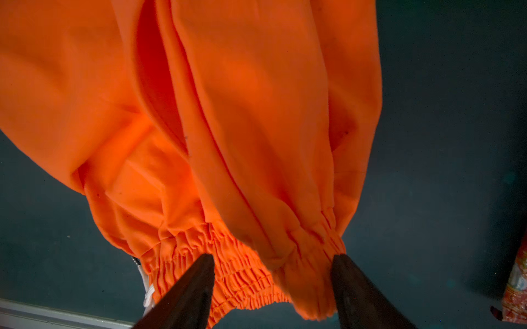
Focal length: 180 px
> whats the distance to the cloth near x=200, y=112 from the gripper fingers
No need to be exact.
8 cm
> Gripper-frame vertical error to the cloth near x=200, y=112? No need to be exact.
7 cm up
